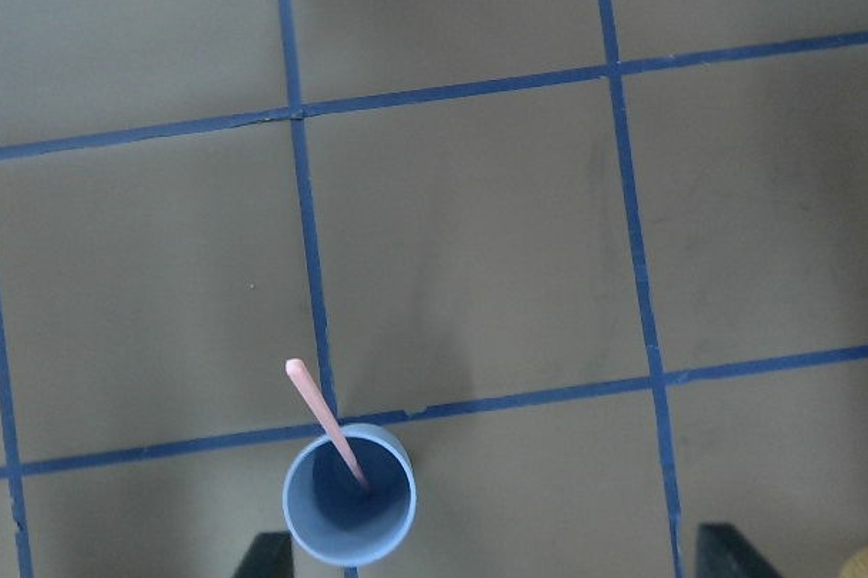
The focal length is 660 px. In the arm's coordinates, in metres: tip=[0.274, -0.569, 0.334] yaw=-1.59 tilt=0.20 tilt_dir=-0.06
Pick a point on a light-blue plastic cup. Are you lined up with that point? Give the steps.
Light-blue plastic cup: pixel (347, 525)
Going straight down, the gripper lands at: (457, 417)
Error right in the picture ≈ -0.075 m
Error up in the picture ≈ -0.065 m
Picture right, in the arm's axes = (cos(yaw), sin(yaw)) = (cos(-1.59), sin(-1.59)) = (-0.019, -1.000)
Picture up, in the arm's axes = (-sin(yaw), cos(yaw)) = (1.000, -0.019)
Move = error right · picture right + error up · picture up = -0.075 · (-0.019, -1.000) + (-0.065) · (1.000, -0.019) = (-0.064, 0.076) m
Target = tip + move = (0.274, -0.569) + (-0.064, 0.076) = (0.210, -0.493) m
Distance to move = √((-0.064)² + 0.076²) = 0.099 m
Lined up (within 0.02 m)? 0.099 ≥ 0.02, so no
